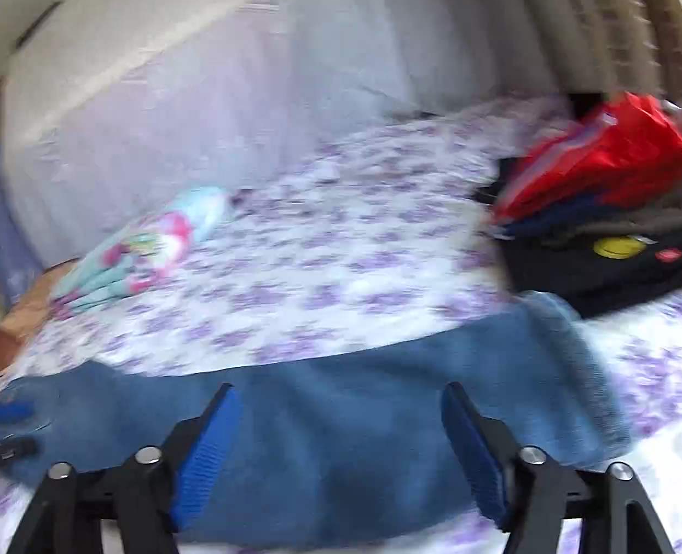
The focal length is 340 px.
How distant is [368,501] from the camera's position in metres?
0.13

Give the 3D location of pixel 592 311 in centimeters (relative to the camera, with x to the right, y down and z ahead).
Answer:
(17.5, 2.1, 18.6)

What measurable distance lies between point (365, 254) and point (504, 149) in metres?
0.47

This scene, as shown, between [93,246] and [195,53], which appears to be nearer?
[195,53]

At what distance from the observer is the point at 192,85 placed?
789 millimetres

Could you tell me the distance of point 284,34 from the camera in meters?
0.72

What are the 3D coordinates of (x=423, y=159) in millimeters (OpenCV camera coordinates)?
(175, -255, 682)

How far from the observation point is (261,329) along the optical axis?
0.31 meters

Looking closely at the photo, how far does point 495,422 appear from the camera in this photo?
0.08m

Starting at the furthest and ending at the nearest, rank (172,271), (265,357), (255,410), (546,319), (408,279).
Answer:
(172,271), (408,279), (265,357), (255,410), (546,319)

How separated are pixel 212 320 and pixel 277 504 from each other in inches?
10.38

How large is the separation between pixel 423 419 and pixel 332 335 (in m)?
0.12

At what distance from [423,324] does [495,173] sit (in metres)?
0.35

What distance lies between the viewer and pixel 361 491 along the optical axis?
0.434 feet

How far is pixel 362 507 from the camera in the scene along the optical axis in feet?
0.41

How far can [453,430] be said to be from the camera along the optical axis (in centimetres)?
9.5

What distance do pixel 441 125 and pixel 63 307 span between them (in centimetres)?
104.6

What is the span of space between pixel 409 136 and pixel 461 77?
0.24 metres

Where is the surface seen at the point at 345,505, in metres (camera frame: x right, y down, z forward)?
(0.002, 0.104, 0.129)

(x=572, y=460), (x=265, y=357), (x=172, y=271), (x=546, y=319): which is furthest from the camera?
(x=172, y=271)

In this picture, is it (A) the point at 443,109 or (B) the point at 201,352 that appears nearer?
(B) the point at 201,352

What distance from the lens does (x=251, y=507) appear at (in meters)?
0.14

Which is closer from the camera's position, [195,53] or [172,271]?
[172,271]
